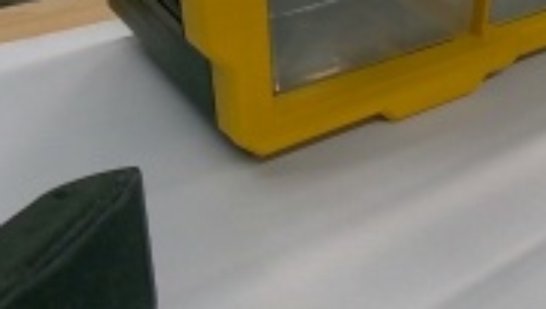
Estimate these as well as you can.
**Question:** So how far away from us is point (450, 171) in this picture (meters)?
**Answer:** 0.264 meters.

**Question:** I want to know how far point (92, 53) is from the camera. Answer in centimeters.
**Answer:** 36.3 centimeters.

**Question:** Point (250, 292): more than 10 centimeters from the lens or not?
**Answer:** Yes.

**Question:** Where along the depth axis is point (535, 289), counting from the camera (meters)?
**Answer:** 0.210 meters.

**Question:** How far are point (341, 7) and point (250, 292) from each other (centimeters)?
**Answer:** 12.2 centimeters.

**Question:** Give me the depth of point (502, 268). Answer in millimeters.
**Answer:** 219 millimeters.

